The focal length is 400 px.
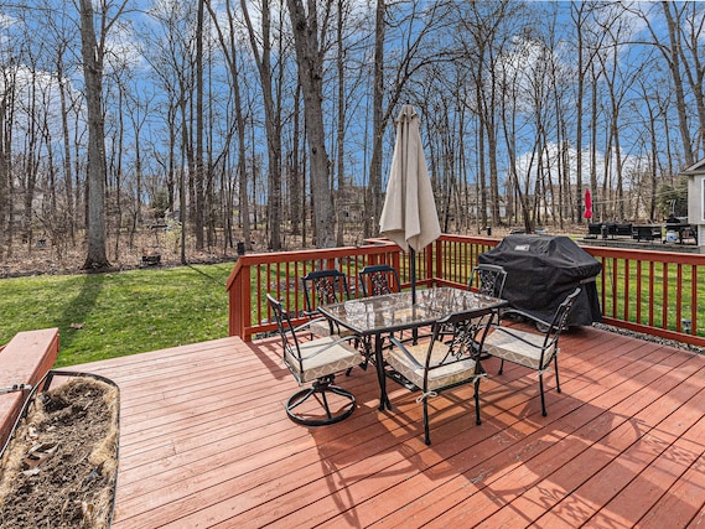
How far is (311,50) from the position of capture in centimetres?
675

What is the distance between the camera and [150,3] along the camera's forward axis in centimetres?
1349

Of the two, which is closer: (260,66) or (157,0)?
(260,66)

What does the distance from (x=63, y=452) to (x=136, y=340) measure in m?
2.91

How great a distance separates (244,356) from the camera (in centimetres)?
397

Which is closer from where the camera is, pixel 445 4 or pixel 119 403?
pixel 119 403

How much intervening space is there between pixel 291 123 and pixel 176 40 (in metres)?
5.26

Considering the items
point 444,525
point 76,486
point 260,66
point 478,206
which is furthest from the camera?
point 478,206

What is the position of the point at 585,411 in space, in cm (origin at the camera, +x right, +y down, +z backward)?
(161, 102, -270)

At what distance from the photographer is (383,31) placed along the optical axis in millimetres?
9663

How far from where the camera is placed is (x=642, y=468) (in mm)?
2083

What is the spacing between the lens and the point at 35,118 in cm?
1653

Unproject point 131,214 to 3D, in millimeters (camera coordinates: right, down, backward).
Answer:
(-7598, -1709, -13924)

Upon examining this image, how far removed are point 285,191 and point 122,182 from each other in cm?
728

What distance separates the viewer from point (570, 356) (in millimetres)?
3714

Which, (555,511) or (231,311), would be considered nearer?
(555,511)

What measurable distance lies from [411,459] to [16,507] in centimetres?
206

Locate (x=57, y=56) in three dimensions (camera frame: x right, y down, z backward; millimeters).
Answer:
(-10736, -7588, -14783)

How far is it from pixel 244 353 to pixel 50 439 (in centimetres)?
164

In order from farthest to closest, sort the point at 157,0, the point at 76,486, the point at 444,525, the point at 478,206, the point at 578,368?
the point at 478,206 > the point at 157,0 > the point at 578,368 > the point at 76,486 > the point at 444,525

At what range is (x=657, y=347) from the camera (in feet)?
12.6

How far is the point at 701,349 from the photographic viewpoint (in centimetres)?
442

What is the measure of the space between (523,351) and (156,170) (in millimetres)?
19676
